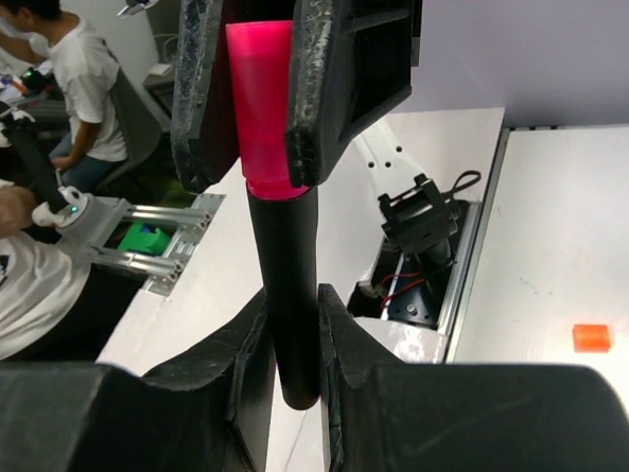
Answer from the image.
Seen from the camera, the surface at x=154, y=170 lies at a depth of 227.9 centimetres.
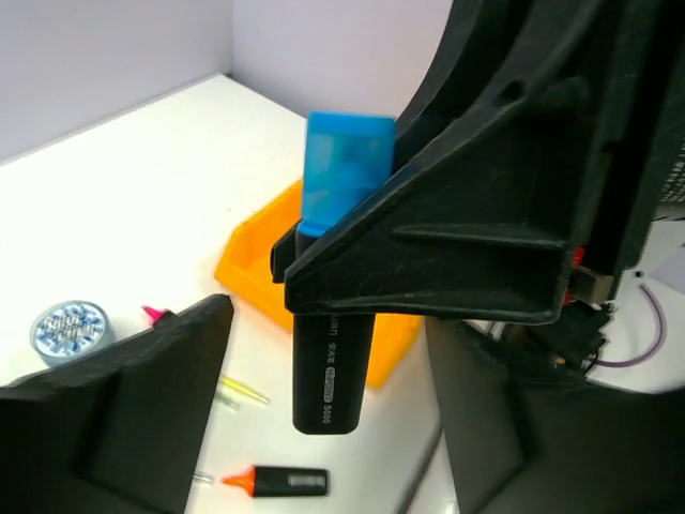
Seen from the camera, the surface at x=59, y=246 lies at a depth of 53.1 centimetres.
